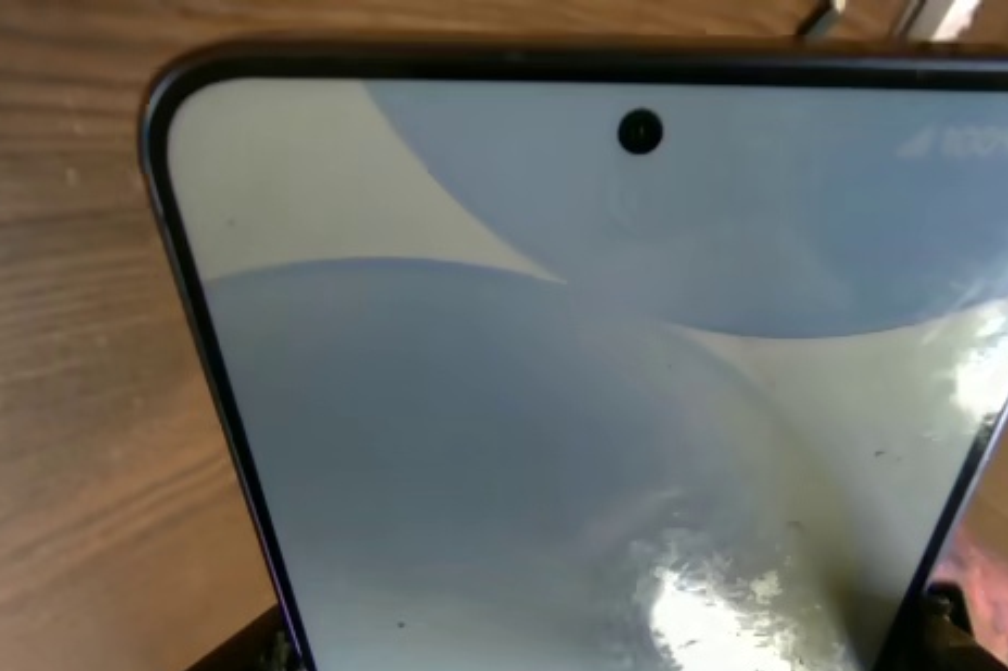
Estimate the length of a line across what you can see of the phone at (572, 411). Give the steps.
True size: about 7.6 cm
Edges: (220, 411), (1006, 411)
Size in the image = 1006 - 220 = 786 px
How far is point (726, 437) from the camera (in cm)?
7.0
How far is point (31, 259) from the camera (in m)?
0.14
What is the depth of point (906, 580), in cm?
7.9
